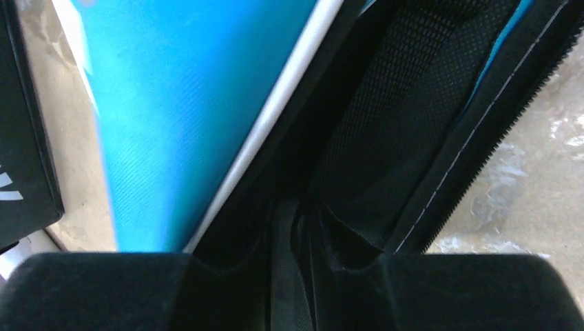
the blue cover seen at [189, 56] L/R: left
